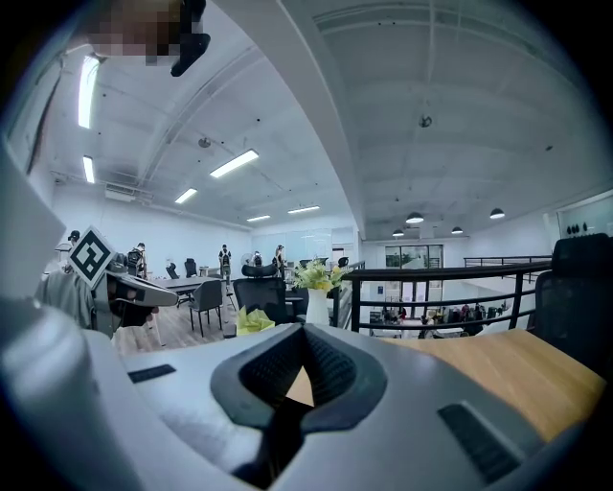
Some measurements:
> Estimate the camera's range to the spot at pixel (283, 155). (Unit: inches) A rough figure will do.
Approximately 124 in
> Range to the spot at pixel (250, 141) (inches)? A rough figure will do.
Approximately 100 in
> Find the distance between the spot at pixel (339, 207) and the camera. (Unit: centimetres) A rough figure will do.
Approximately 527 cm
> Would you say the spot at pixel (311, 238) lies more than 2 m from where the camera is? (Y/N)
Y
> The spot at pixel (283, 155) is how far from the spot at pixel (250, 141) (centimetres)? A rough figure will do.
Approximately 89 cm
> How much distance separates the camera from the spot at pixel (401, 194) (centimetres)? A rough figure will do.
Approximately 419 cm
